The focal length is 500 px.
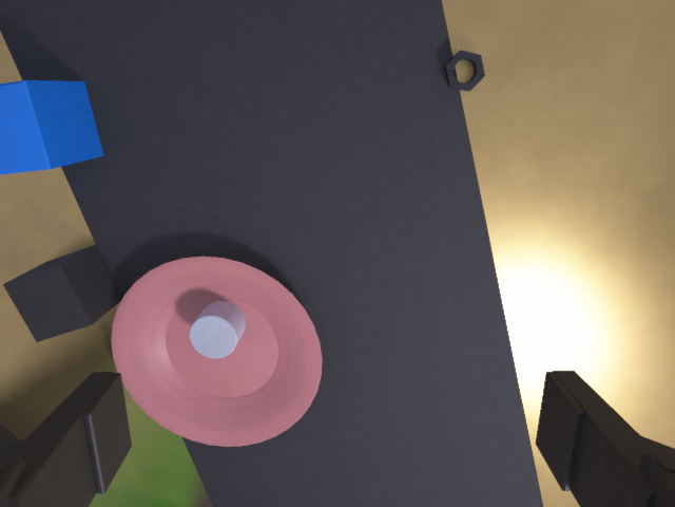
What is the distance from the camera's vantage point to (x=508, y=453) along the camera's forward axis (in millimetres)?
359

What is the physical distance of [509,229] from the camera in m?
0.31

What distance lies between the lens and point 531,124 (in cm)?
28.8

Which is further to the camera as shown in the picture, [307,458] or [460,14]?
[307,458]

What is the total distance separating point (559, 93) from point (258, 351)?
248mm

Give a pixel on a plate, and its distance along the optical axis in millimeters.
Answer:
(230,385), 354 millimeters

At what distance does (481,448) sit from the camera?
1.178 feet

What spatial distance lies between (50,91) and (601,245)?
33.1 cm

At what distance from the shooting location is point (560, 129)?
288mm

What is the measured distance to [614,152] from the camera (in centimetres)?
28.9

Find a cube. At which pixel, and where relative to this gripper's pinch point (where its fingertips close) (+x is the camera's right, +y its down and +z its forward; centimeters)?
[64,293], offset (-16.4, -1.3, 18.1)

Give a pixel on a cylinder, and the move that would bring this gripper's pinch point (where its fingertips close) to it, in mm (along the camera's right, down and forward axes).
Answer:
(217, 330), offset (-75, 12, 196)

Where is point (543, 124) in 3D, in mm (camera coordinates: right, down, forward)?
(120, -75, 287)

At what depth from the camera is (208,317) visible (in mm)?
312

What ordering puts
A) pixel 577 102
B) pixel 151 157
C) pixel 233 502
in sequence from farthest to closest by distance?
pixel 233 502 → pixel 151 157 → pixel 577 102

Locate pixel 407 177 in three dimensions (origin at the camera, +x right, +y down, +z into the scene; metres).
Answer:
(0.043, -0.046, 0.302)

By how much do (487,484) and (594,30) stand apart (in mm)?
310

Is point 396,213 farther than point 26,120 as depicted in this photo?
Yes

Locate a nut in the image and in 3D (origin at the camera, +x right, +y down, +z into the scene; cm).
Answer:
(477,71), at (7.6, -9.9, 27.0)

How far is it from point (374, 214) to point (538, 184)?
0.10 m

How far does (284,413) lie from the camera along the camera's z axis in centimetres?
34.5
